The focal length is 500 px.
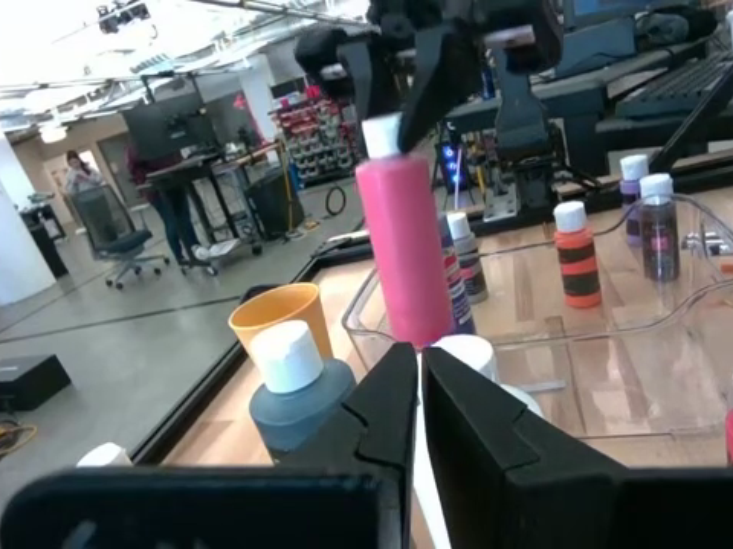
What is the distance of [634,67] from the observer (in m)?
1.00

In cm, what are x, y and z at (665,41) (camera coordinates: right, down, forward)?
(68.5, -53.4, 111.9)

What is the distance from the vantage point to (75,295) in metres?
3.68

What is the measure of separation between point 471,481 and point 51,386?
10.182ft

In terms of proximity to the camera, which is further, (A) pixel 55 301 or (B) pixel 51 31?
(B) pixel 51 31

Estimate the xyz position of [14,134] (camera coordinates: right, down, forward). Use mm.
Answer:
(-3007, -1193, 4227)

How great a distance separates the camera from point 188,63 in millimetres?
4456

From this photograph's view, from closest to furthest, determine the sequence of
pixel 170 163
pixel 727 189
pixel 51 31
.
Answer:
pixel 727 189 < pixel 170 163 < pixel 51 31

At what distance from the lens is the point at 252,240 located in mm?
3597

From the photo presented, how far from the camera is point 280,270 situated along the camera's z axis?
282.6 cm

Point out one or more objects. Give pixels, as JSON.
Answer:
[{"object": "pink paint bottle", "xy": [405, 243]}]

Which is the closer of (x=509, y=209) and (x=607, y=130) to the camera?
(x=509, y=209)

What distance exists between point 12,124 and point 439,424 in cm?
527.0

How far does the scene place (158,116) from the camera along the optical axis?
3.43 meters

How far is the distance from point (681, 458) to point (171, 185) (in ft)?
11.60

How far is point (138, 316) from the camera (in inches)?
116.61

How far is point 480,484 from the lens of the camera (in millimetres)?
67

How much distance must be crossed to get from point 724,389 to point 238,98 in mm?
4729
